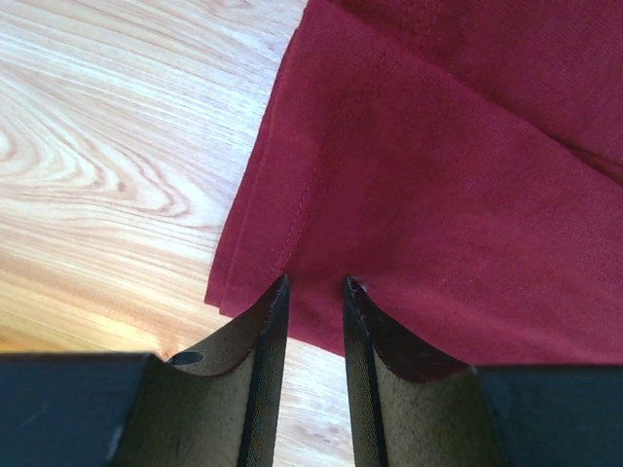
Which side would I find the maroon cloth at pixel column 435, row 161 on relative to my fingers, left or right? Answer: Right.
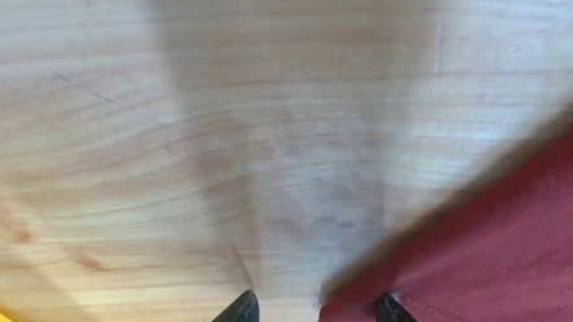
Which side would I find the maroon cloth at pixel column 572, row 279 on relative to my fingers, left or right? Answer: Right.
